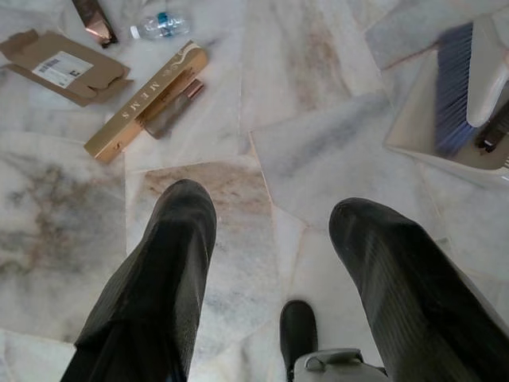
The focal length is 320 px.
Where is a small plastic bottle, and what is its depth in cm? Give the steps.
Position in the image: (169, 24)
Edges: (130, 30), (187, 21)
Size in pixels = √((187 − 130)² + (30 − 21)²) = 58 px
Actual size ≈ 14.6 cm
Depth = focal length × actual size ÷ size in pixels = 320 × 14.6 ÷ 58 = 80.6 cm
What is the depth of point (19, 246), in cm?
75.8
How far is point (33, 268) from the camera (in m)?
0.744
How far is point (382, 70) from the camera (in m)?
0.770
